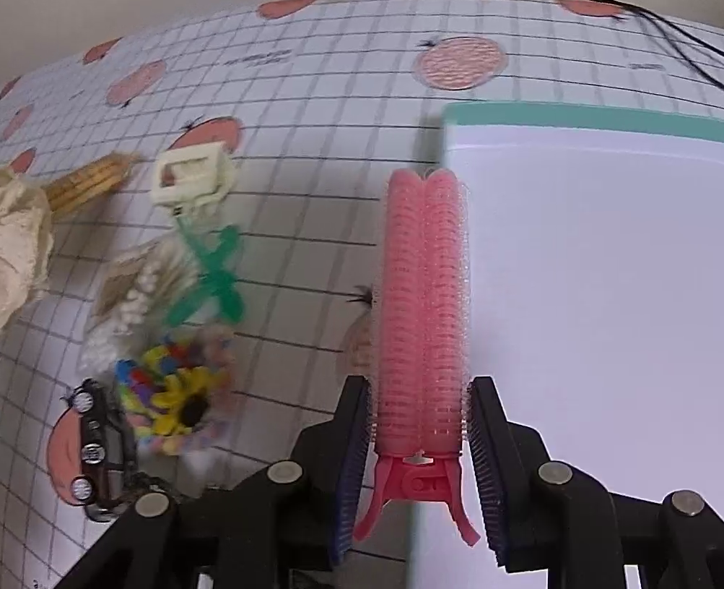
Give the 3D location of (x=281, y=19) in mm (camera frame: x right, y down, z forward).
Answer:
(-84, -260, 363)

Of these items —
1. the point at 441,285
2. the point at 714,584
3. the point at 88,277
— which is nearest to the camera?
the point at 714,584

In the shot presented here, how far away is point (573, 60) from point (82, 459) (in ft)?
1.289

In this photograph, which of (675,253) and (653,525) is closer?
(653,525)

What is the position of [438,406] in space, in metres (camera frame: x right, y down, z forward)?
(0.019, 0.029, 0.110)

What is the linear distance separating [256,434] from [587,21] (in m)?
0.383

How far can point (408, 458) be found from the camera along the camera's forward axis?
11.1cm

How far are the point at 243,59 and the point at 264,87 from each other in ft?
0.196

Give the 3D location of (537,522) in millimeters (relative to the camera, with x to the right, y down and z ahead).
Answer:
(31, 43, 70)

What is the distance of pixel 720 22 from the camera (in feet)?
0.913

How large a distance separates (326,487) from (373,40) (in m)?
0.335

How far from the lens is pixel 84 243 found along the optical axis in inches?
11.19

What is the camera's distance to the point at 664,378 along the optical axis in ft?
0.537

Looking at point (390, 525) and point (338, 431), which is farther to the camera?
point (390, 525)

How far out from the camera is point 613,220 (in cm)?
20.1

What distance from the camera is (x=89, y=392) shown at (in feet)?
0.624

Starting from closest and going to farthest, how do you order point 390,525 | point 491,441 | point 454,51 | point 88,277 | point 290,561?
point 290,561 → point 491,441 → point 390,525 → point 88,277 → point 454,51

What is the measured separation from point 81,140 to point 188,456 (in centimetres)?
33.2

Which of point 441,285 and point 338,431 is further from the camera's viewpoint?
point 441,285

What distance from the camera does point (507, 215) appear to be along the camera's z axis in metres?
0.216

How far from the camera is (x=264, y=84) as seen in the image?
1.034 feet

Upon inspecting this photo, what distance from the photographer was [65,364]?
0.792ft

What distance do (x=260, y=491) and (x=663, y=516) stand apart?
76 millimetres
